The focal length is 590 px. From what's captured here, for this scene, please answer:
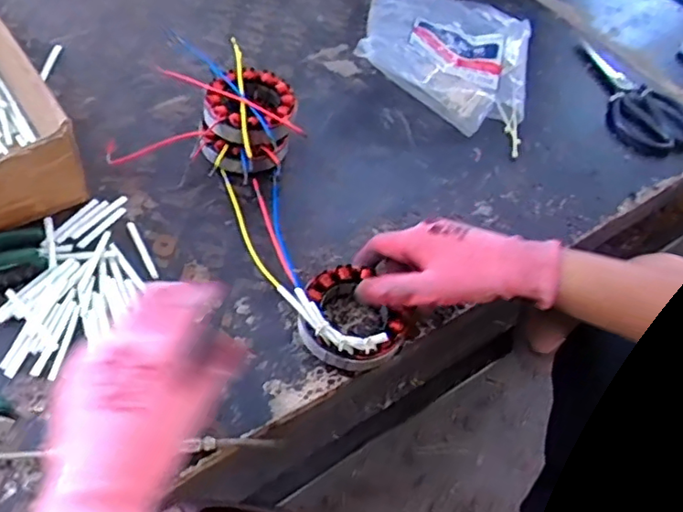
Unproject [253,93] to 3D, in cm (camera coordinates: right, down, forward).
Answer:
(-8.8, -16.2, 58.6)

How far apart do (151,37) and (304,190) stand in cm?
28.1

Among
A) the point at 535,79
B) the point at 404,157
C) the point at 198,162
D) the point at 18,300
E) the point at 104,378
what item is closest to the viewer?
the point at 104,378

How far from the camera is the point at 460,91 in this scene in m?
0.658

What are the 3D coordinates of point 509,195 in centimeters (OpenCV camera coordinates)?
(17.1, -6.2, 61.7)

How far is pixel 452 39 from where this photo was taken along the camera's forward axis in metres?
0.724

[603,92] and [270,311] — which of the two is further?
[603,92]

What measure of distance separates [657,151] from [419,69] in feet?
0.924

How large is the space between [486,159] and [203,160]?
11.74 inches

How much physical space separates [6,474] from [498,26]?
2.355 feet

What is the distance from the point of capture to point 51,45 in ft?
2.132

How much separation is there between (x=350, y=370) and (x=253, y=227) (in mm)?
166

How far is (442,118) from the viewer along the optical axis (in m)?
0.653

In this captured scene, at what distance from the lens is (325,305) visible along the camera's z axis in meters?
0.504

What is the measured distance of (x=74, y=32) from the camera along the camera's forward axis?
2.176 feet

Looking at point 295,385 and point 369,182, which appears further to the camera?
point 369,182

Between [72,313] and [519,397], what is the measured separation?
2.827 ft

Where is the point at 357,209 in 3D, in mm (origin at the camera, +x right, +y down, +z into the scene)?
(16, -45, 579)

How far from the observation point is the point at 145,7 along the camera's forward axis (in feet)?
2.306

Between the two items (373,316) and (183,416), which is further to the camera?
(373,316)

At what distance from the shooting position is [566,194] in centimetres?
62.8

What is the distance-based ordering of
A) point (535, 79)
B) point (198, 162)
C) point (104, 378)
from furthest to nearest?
point (535, 79)
point (198, 162)
point (104, 378)

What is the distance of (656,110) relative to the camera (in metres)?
0.716
